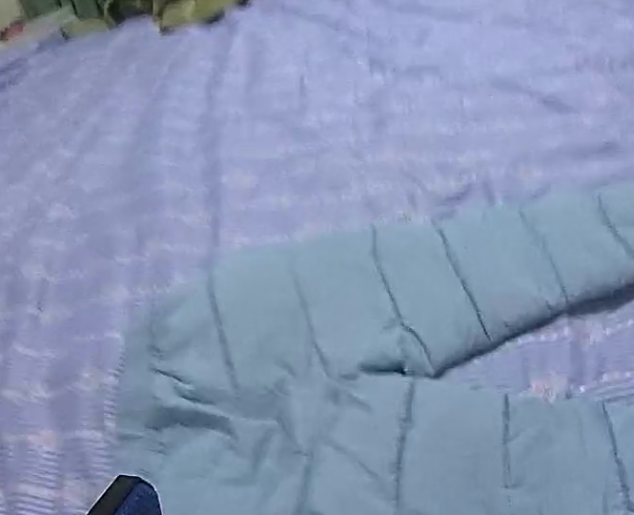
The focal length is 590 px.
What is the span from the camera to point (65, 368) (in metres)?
0.518

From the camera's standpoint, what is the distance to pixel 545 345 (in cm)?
41.7

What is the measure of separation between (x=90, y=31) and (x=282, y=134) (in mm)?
1036

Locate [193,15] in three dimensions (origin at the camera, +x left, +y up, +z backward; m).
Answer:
(0.274, 0.514, -1.161)

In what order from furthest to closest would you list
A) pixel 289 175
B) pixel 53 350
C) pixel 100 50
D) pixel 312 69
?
1. pixel 100 50
2. pixel 312 69
3. pixel 289 175
4. pixel 53 350

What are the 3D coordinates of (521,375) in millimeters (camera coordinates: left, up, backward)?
(-148, -85, -402)

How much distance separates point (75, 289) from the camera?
59.3cm

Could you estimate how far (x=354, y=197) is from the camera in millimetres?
584

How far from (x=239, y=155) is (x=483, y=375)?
403 mm

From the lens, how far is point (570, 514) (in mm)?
297

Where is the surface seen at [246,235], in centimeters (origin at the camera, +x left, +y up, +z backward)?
(7.0, 2.3, -58.1)

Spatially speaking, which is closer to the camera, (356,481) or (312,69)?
(356,481)

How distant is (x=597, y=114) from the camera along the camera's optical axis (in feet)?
2.047

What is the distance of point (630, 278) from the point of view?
427 millimetres

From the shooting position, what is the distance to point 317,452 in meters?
0.367

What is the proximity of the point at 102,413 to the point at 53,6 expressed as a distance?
230.7 cm

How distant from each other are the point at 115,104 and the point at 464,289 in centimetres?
69.5

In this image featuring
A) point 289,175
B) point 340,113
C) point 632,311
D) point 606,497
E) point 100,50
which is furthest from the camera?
point 100,50

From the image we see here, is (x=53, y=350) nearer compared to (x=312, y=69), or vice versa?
(x=53, y=350)

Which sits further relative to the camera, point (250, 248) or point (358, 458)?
point (250, 248)

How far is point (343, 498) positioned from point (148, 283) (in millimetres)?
314

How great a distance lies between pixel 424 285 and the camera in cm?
45.9

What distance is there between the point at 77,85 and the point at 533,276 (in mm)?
974
